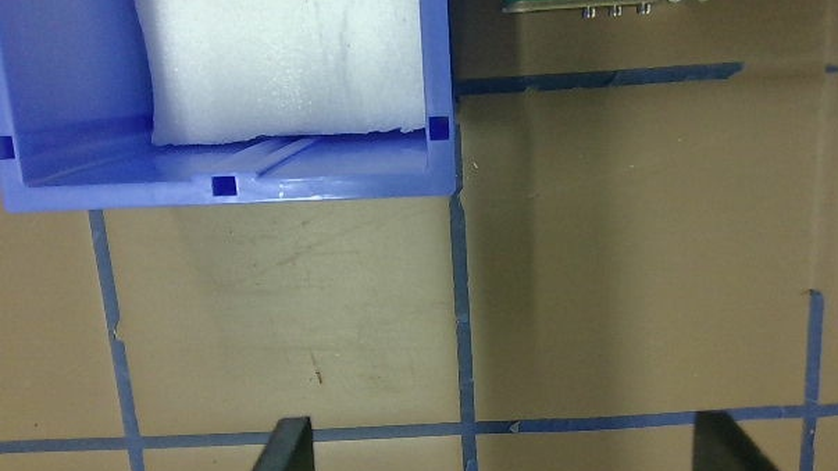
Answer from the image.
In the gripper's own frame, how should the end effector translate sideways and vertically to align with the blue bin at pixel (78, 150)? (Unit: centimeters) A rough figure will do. 20 centimetres to the left, then 6 centimetres up
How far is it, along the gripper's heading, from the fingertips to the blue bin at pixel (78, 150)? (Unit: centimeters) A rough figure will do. 17 centimetres
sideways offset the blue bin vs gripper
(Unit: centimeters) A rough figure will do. 20 centimetres to the left
